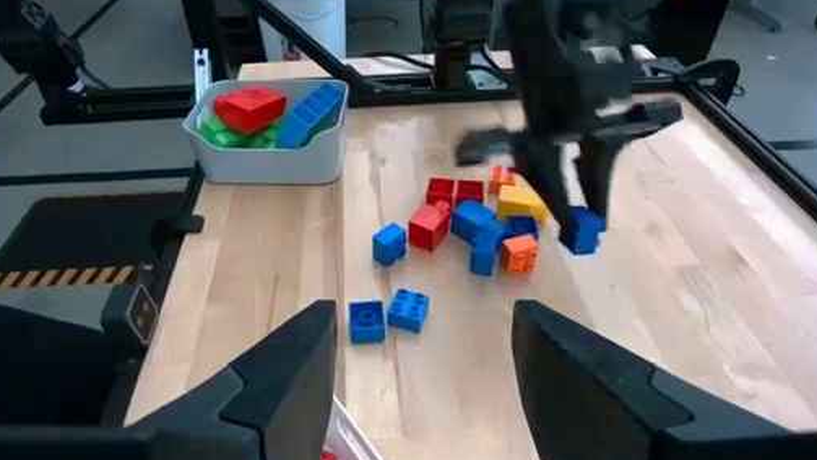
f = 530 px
Between the red block located at (x=250, y=106) and the small orange block located at (x=499, y=177), how far is it? Give it in centimeters.

31.7

Could you tell me the width of the red block located at (x=250, y=106)? Give it in centimeters.

8.4

I'd like the distance from the camera to the small orange block located at (x=499, y=177). Give it in centimeters.

63.6

